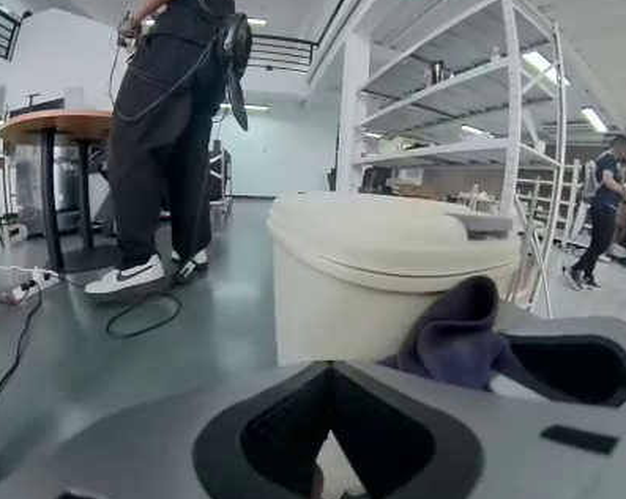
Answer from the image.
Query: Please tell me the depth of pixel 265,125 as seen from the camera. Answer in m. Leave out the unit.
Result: 5.272
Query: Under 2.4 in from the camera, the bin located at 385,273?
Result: Nope.
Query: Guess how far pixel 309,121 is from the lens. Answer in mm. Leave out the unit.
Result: 5487
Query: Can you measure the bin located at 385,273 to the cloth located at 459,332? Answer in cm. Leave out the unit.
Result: 5.7
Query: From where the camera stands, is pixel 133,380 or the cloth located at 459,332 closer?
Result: cloth located at 459,332
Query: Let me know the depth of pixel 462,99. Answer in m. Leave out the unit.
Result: 1.345
